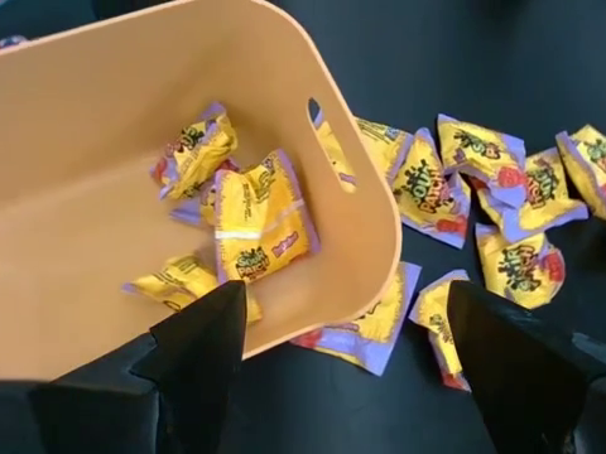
greater camera distance (the spot at pixel (x=539, y=436), the spot at pixel (x=601, y=73)): the spot at pixel (x=601, y=73)
dist the spot at pixel (x=539, y=436) to the spot at pixel (x=601, y=73): 0.435 m
distance from camera to the spot at pixel (x=568, y=189): 0.338 m
the spot at pixel (x=107, y=363) range from camera: 0.063 m
the spot at pixel (x=340, y=241) z distance from camera: 0.269 m
the spot at pixel (x=571, y=265) depth: 0.325 m
